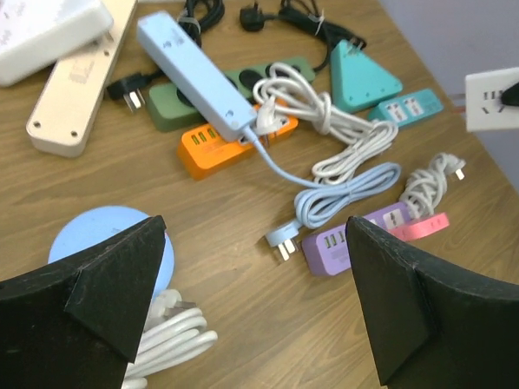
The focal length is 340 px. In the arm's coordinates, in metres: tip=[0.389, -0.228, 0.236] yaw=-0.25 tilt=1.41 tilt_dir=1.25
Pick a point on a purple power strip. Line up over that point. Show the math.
Purple power strip: pixel (325, 249)
Where the gripper would land: (185, 296)
Offset right in the image ≈ 0.151 m
Offset up in the image ≈ 0.063 m
Image right, in the arm's axes = (cos(yaw), sin(yaw)) = (cos(-0.25), sin(-0.25)) = (0.969, -0.247)
Image up, in the arm's axes = (-sin(yaw), cos(yaw)) = (0.247, 0.969)
Move = offset right * image right + offset up * image up = 0.151 * (0.969, -0.247) + 0.063 * (0.247, 0.969) = (0.162, 0.024) m
Target = tip + move = (0.389, -0.228) + (0.162, 0.024) = (0.551, -0.204) m
Length of the move = sqrt(0.162^2 + 0.024^2) = 0.164 m
Lined up to begin with (within 0.02 m)? 0.164 >= 0.02, so no
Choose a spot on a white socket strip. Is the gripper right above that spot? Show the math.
White socket strip: pixel (59, 126)
Where the gripper would land: (185, 296)
Offset right in the image ≈ -0.136 m
Offset up in the image ≈ 0.150 m
Image right, in the arm's axes = (cos(yaw), sin(yaw)) = (cos(-0.25), sin(-0.25)) = (0.969, -0.247)
Image up, in the arm's axes = (-sin(yaw), cos(yaw)) = (0.247, 0.969)
Move = offset right * image right + offset up * image up = -0.136 * (0.969, -0.247) + 0.150 * (0.247, 0.969) = (-0.095, 0.179) m
Target = tip + move = (0.389, -0.228) + (-0.095, 0.179) = (0.294, -0.049) m
Length of the move = sqrt((-0.095)^2 + 0.179^2) = 0.203 m
Lined up (within 0.02 m)? 0.203 >= 0.02, so no
